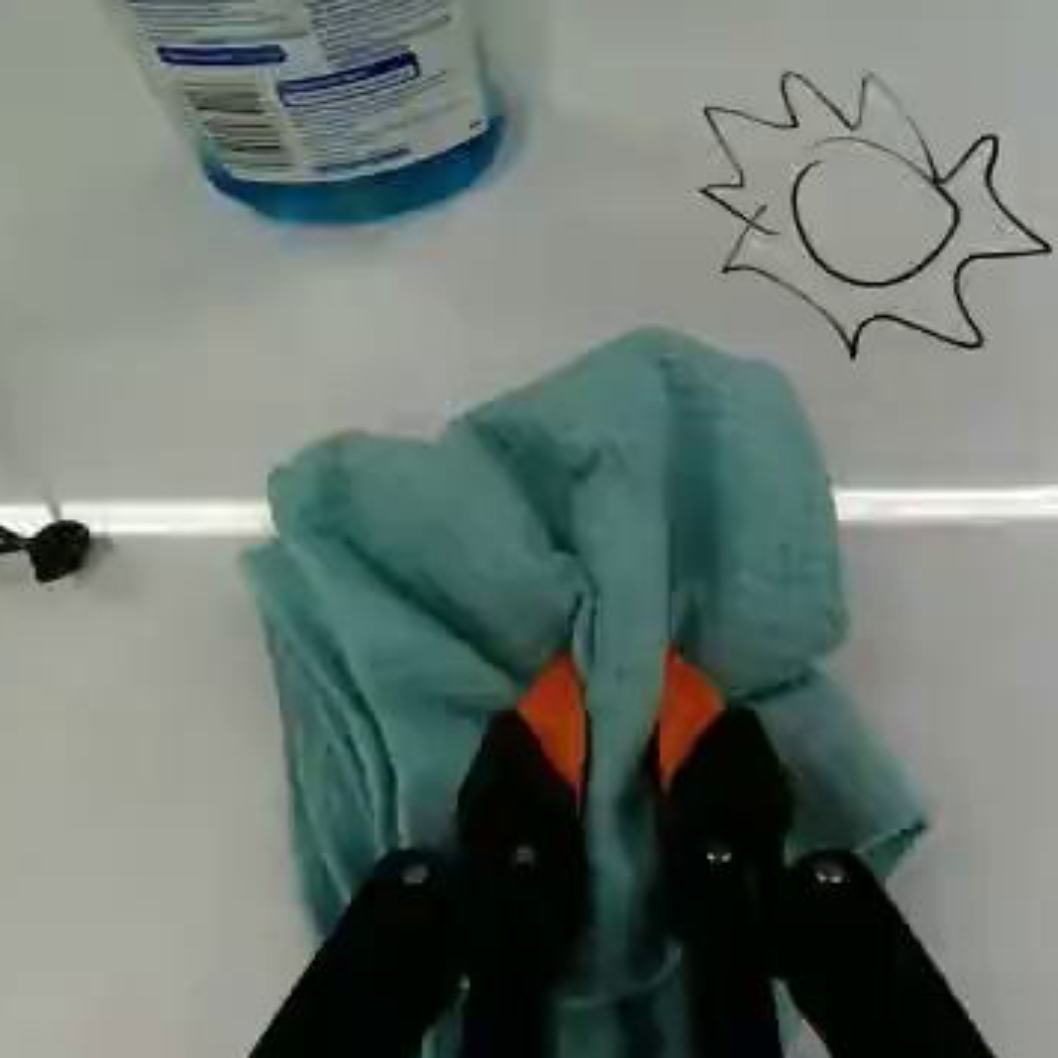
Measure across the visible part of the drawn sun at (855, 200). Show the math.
Actual size ~ 12.1 cm
Edge pixels: (714, 105), (968, 276)
Size in the image = sqrt((968 - 714)**2 + (276 - 105)**2) = 306 px
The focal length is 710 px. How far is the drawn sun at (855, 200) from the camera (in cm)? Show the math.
Depth = focal length * actual size / size in the image = 710 * 12.1 / 306 = 28.1 cm
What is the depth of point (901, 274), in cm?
25.9
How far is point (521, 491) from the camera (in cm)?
16.5
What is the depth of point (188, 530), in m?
0.230
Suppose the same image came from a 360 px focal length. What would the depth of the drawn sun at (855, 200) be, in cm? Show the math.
Depth = focal length * actual size / size in the image = 360 * 12.1 / 306 = 14.2 cm
